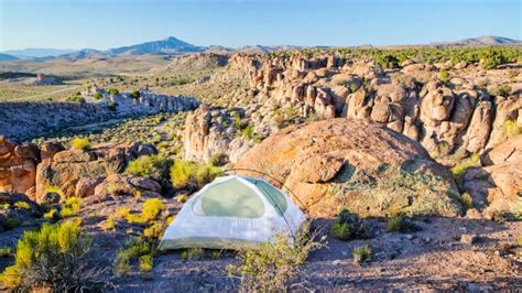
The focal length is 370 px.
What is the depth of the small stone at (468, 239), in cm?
752.3
